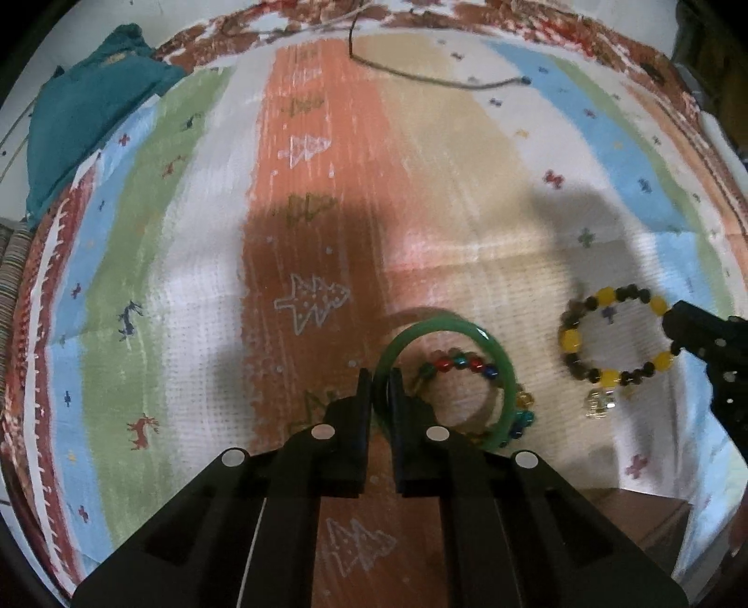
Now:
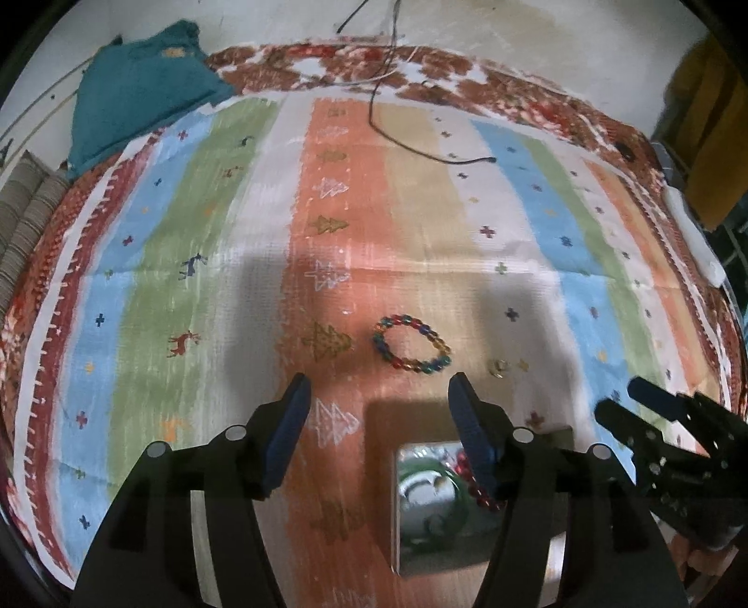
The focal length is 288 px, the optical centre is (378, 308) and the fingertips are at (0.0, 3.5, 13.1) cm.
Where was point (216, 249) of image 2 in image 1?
[147, 289]
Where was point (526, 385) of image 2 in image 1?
[631, 421]
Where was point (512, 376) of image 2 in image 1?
[616, 412]
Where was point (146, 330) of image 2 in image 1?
[104, 414]
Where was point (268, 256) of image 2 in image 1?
[215, 283]
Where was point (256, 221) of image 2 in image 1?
[200, 228]
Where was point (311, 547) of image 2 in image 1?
out of view
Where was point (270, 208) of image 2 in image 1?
[218, 202]
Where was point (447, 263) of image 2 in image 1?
[511, 240]
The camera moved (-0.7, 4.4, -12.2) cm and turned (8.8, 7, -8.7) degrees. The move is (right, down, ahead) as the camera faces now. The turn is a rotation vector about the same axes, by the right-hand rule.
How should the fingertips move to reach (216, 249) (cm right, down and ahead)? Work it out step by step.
Match in image 1: (147, 289)
Lens distortion: too large to triangulate
Depth by eye ~ 26.3 cm
Right of the camera ~ -17.1 cm
Down from the camera ~ -6.3 cm
From the fingertips = (right, down, depth) - fingertips = (-17.1, -6.3, 26.3) - (0.0, 3.5, 13.1) = (-17.1, -9.8, 13.2) cm
Would closing now pinch that exact spot? no
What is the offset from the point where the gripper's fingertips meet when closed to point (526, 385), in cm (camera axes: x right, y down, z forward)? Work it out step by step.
Match in image 1: (631, 421)
Lens distortion: too large to triangulate
Depth by eye ~ 25.2 cm
Right of the camera ~ 14.7 cm
Down from the camera ~ 7.6 cm
From the fingertips = (right, down, depth) - fingertips = (14.7, 7.6, 25.2) - (0.0, 3.5, 13.1) = (14.7, 4.1, 12.1) cm
Would closing now pinch that exact spot? no
